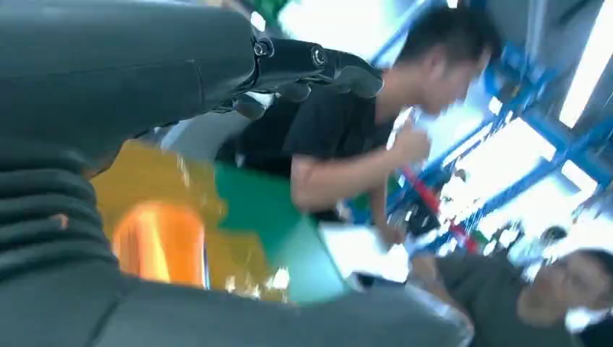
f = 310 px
camera-to-point at (322, 122) distance: 814 mm
